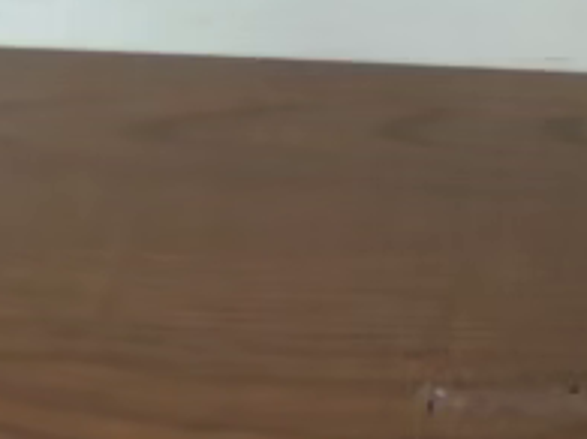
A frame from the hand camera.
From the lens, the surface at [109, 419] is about 34.8 cm away.
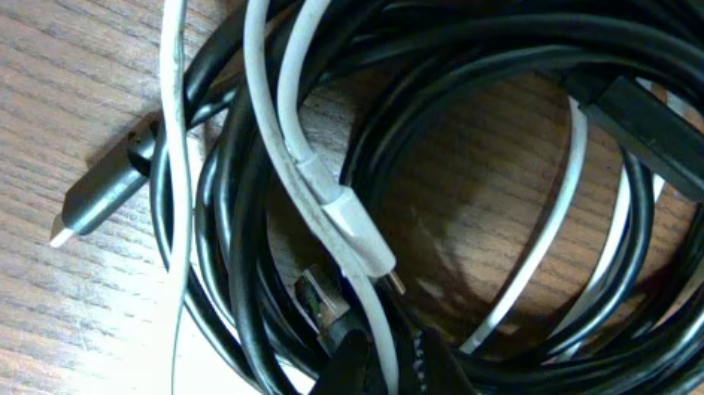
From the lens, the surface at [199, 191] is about 9.5 cm away.
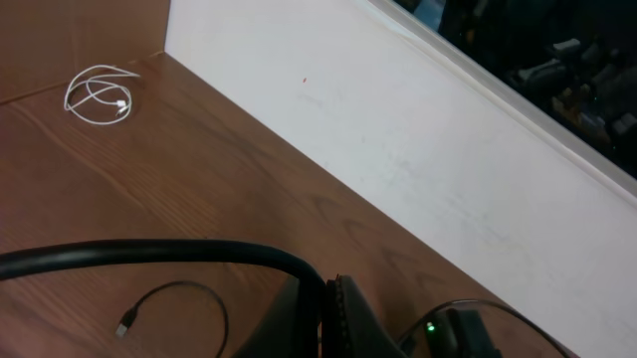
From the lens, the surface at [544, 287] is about 72.2 cm away.
